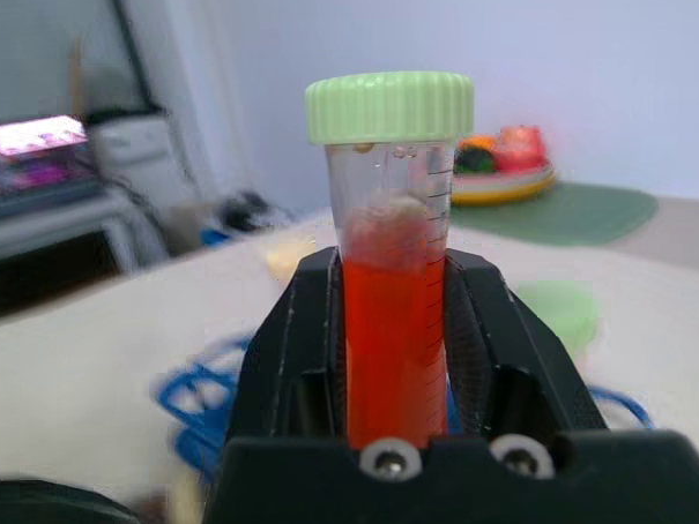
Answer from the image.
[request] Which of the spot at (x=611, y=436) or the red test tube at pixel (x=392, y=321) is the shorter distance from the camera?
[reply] the spot at (x=611, y=436)
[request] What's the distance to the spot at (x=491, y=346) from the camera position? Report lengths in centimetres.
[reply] 6.9 centimetres
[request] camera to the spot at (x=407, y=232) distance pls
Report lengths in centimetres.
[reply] 8.7 centimetres
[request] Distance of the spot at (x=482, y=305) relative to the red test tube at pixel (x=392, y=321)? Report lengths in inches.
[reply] 0.9 inches
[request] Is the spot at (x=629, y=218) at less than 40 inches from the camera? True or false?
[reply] true
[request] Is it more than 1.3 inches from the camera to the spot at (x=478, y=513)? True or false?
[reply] true
